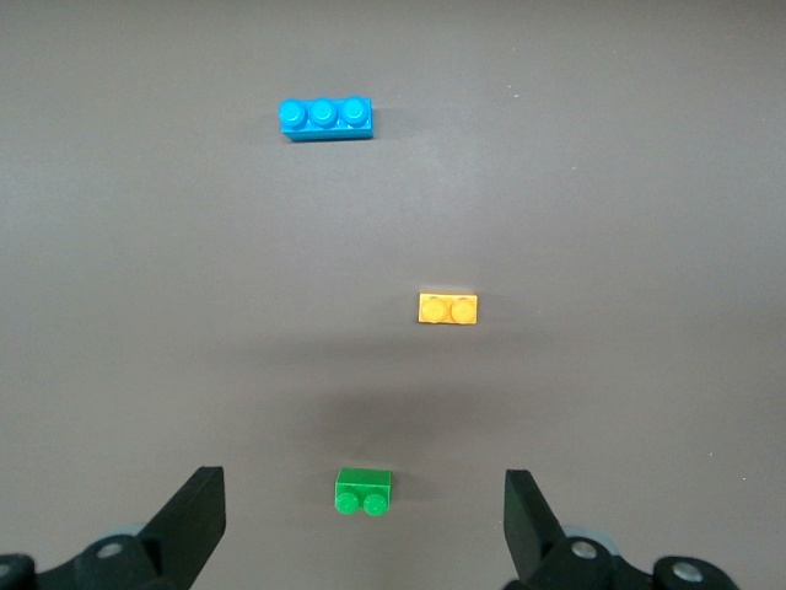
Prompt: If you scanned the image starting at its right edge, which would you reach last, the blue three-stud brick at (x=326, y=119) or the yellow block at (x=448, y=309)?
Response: the blue three-stud brick

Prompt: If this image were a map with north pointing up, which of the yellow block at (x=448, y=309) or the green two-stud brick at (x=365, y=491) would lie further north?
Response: the yellow block

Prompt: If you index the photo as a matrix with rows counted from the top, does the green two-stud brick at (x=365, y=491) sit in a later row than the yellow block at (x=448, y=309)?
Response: yes

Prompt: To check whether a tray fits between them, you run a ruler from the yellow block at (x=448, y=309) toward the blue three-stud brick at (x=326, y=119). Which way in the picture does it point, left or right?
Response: left

